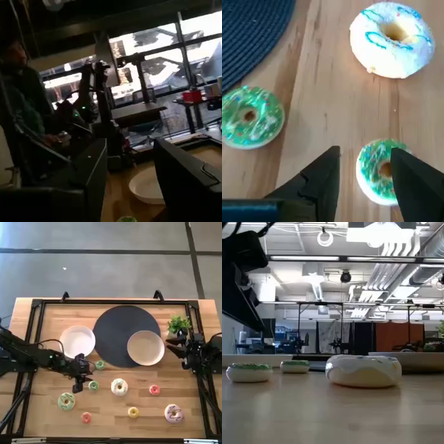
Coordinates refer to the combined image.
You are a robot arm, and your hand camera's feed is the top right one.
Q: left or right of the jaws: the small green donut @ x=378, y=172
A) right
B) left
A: A
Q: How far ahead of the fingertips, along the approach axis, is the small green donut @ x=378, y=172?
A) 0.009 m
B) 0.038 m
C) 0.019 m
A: B
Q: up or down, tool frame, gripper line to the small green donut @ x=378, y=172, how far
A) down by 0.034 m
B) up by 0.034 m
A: A
